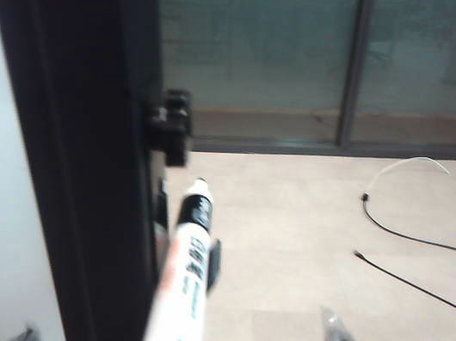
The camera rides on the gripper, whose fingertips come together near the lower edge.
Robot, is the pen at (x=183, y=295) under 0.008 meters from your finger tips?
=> no
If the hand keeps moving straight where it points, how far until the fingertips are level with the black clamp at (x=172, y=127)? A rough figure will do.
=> About 4 centimeters.
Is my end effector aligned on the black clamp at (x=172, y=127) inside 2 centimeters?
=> no
